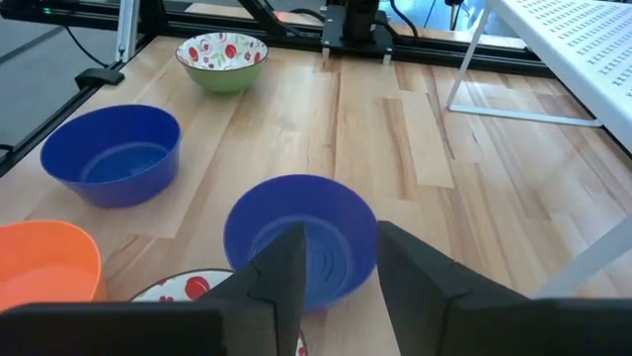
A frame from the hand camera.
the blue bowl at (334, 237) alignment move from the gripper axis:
Right: 7 mm, down: 96 mm.
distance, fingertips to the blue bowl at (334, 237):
189 mm.
